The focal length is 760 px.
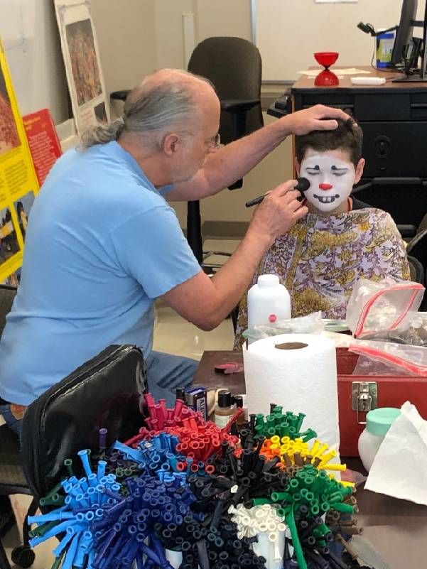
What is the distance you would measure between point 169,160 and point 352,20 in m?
2.96

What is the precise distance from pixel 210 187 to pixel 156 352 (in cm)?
56

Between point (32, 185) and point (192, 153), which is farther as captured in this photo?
point (32, 185)

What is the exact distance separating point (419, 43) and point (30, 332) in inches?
99.2

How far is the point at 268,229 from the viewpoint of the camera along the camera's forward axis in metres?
1.86

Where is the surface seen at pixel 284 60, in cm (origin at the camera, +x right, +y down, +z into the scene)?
(42, -131, 448)

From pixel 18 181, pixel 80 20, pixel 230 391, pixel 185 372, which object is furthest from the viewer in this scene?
pixel 80 20

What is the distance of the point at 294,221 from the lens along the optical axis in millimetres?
1928

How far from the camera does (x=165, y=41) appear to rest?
4.61 meters

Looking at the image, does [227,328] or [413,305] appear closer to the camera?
[413,305]

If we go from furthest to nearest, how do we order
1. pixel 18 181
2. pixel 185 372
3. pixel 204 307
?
1. pixel 18 181
2. pixel 185 372
3. pixel 204 307

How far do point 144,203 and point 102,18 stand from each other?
2.41 metres

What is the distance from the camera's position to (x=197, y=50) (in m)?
3.90

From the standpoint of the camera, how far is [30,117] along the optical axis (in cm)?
269

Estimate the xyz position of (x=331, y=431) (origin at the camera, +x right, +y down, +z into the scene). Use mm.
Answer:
(170, 212, 1101)

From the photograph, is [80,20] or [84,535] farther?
[80,20]

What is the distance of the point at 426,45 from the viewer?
318cm

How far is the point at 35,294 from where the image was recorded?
1.68 metres

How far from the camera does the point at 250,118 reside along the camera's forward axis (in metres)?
3.83

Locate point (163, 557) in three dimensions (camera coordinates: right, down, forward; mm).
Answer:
(-53, 289, 809)

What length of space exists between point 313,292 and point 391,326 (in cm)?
69

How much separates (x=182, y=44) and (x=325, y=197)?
112 inches

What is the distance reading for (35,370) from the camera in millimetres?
1666
